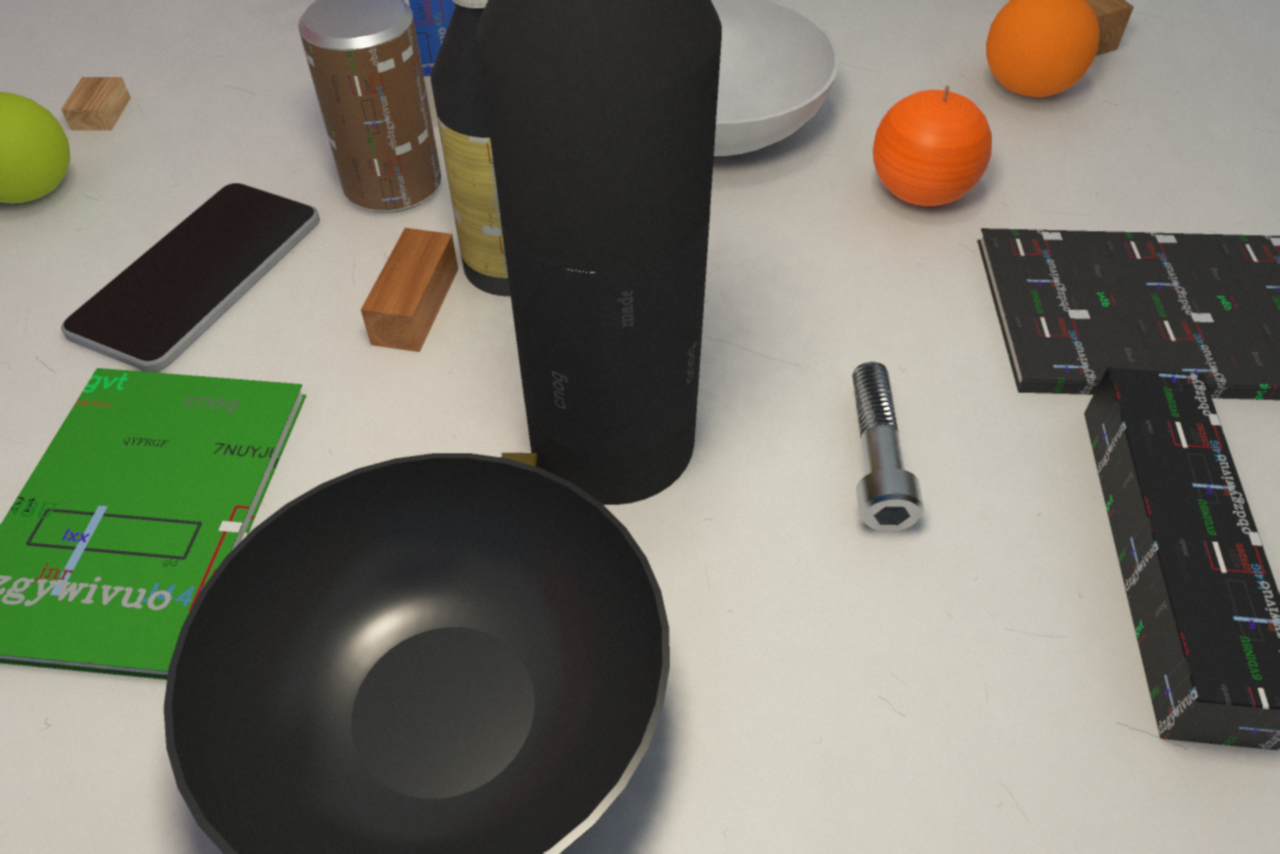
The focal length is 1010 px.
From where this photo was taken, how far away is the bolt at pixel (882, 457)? About 50.2cm
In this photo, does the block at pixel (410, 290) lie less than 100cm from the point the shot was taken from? Yes
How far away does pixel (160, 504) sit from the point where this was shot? About 50.1cm
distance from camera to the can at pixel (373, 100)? About 59.8cm
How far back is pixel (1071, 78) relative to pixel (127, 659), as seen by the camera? About 27.2cm
